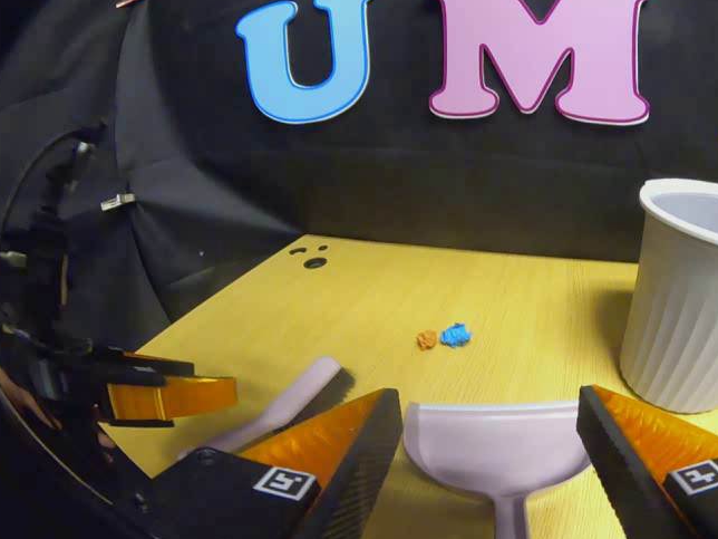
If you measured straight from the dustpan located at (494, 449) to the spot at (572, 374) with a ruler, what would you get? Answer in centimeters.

Roughly 16.3 cm in a straight line.

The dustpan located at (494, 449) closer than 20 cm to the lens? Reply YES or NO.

NO

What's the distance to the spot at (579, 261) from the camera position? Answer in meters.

0.644 m from the camera.

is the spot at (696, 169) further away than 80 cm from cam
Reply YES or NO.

NO

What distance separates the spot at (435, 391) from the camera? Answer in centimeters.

The camera is 42.5 cm from the spot at (435, 391).

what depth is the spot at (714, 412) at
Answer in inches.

The spot at (714, 412) sits about 9.1 in away.

